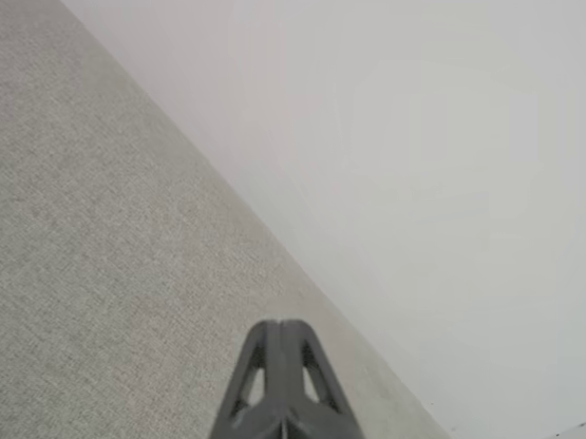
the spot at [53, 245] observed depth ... 23.8 cm
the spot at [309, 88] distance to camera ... 59.4 cm
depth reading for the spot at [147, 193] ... 32.2 cm
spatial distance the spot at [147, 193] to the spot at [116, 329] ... 10.9 cm
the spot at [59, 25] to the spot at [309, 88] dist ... 28.4 cm
